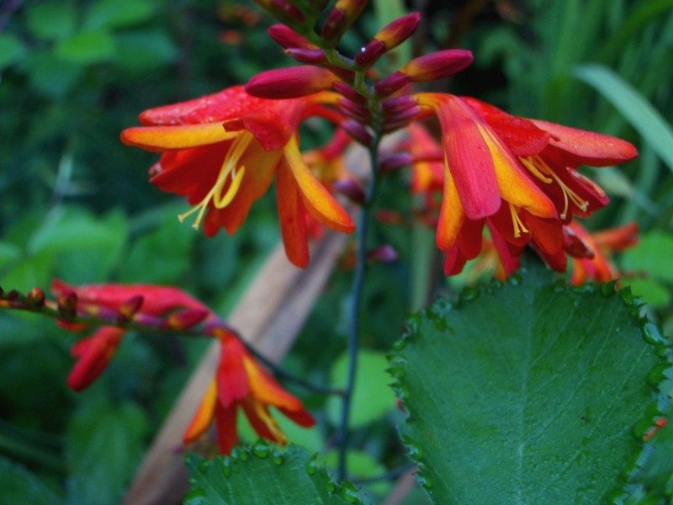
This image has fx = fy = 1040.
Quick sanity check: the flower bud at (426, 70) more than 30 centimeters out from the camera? no
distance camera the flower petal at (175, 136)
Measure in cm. 16.2 centimeters.
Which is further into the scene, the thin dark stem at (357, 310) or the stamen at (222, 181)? I'd go with the thin dark stem.
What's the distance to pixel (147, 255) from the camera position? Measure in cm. That's 29.6 centimeters.
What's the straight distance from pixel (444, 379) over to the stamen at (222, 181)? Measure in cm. Estimated: 4.9 centimeters.
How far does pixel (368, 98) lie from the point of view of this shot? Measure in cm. 16.8 centimeters or so.
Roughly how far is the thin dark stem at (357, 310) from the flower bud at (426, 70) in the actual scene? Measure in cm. approx 5.8 centimeters
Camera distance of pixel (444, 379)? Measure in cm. 15.3 centimeters.
